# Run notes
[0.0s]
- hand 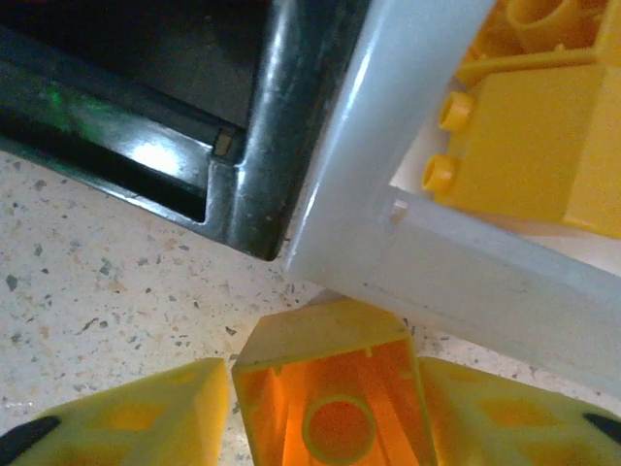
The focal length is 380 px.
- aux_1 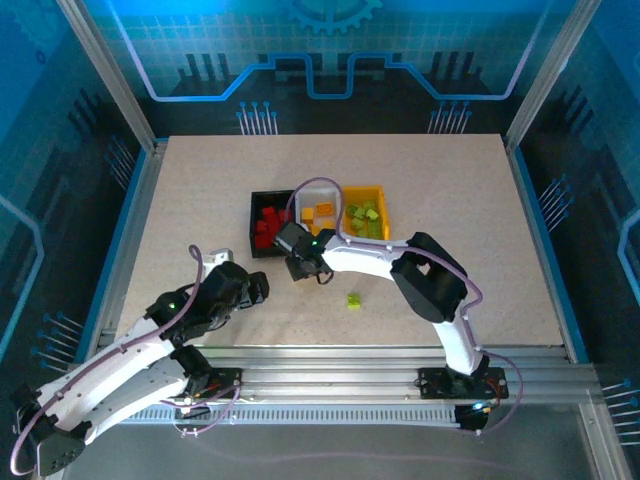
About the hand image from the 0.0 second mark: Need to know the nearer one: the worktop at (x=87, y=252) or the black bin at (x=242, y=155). The black bin
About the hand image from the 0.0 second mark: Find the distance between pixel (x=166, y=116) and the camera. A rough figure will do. 6 cm
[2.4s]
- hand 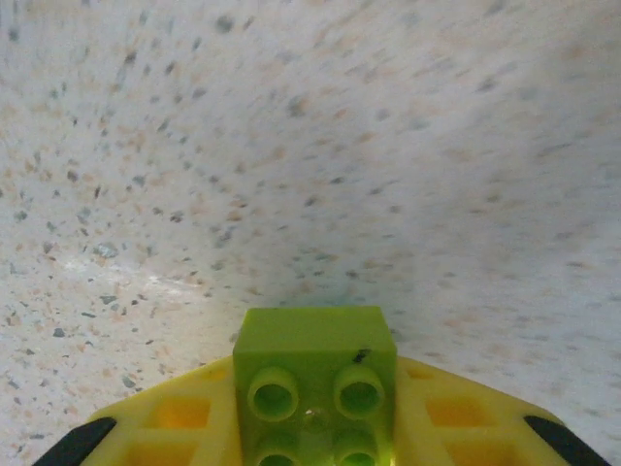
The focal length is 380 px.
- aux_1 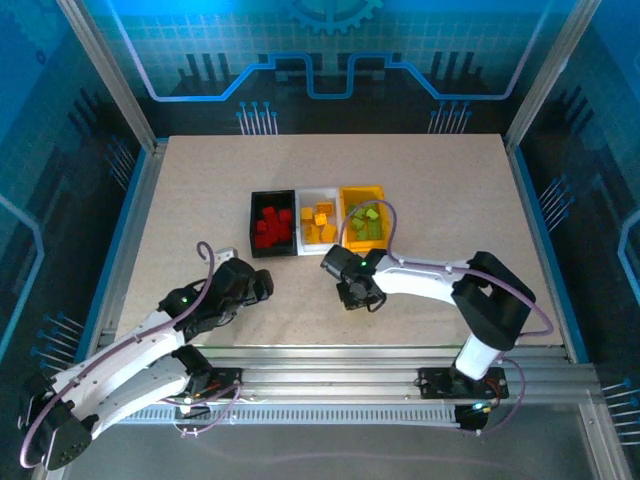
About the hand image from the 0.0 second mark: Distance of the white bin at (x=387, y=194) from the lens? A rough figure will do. 5 cm
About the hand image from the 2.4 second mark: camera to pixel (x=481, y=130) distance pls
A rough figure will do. 9 cm
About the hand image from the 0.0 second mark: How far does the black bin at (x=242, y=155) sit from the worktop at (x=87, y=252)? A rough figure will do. 7 cm
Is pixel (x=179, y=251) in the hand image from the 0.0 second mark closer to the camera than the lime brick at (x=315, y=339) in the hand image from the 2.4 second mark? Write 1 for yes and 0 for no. 0
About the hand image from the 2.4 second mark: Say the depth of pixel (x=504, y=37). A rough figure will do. 9 cm
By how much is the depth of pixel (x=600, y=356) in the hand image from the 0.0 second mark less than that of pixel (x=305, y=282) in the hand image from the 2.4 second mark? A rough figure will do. 3 cm
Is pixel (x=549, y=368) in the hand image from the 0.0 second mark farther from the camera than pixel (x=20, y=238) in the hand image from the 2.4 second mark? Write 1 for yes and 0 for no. 0
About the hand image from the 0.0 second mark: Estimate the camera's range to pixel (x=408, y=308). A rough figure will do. 7 cm
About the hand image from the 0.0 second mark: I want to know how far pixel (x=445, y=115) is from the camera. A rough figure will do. 9 cm
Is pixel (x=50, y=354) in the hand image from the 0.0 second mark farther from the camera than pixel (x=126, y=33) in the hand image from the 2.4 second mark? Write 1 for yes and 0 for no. 1
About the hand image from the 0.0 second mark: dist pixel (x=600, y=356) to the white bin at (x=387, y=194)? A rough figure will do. 5 cm
